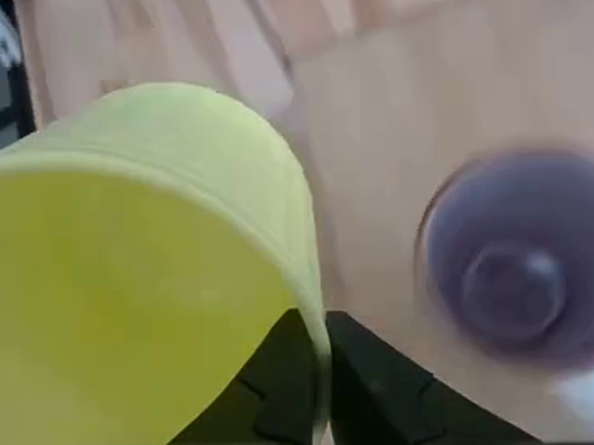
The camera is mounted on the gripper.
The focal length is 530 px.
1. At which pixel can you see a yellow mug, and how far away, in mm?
(87, 278), 142 millimeters
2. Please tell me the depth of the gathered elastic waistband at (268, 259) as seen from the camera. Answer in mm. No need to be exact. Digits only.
No gathered elastic waistband in this image
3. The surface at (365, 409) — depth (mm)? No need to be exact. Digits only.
76
